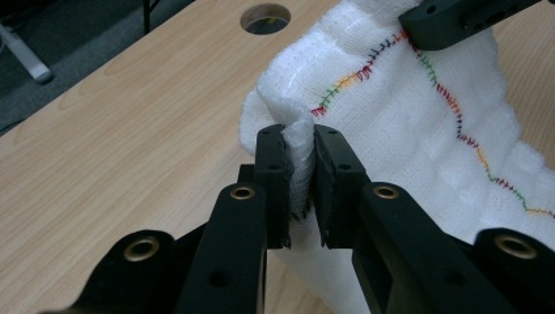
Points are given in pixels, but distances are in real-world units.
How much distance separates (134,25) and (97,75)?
54.68 inches

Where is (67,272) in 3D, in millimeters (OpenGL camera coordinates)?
(-128, -70, -171)

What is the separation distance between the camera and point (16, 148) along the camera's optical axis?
222 mm

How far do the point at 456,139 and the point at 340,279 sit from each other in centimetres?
10.0

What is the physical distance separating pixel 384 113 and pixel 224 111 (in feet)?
0.468

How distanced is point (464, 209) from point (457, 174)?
0.018m

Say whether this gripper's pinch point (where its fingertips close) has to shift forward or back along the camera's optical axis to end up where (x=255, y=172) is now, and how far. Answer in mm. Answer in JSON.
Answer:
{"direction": "back", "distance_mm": 32}

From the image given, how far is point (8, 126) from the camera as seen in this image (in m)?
1.130

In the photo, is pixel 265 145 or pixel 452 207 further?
pixel 452 207

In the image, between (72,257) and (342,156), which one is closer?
(342,156)

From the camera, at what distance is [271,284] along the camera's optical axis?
158 millimetres

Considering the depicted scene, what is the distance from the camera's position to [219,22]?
28.1cm

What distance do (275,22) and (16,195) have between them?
256 millimetres

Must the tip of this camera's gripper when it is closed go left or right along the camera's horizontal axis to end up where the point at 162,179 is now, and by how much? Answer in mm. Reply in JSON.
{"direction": "left", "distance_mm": 85}

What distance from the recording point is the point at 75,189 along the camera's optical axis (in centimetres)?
20.0

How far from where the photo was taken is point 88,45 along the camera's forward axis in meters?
1.348

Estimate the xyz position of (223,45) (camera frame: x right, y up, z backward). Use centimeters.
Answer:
(-5.1, 10.4, -26.4)

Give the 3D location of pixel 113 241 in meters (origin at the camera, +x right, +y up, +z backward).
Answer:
(-0.104, -0.053, -0.178)

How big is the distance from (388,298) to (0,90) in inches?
68.46

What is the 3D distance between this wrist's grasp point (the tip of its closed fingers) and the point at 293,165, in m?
0.015

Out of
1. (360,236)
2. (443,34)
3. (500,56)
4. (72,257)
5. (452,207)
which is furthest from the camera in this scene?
(500,56)

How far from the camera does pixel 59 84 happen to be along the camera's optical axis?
4.030ft

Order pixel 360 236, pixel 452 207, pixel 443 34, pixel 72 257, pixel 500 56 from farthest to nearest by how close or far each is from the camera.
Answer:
pixel 500 56, pixel 72 257, pixel 452 207, pixel 443 34, pixel 360 236

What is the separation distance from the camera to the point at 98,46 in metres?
1.338

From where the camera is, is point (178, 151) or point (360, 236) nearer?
point (360, 236)

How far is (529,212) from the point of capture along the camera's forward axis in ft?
0.510

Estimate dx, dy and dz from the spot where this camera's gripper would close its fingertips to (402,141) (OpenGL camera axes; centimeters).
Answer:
(4.6, 0.2, -0.8)
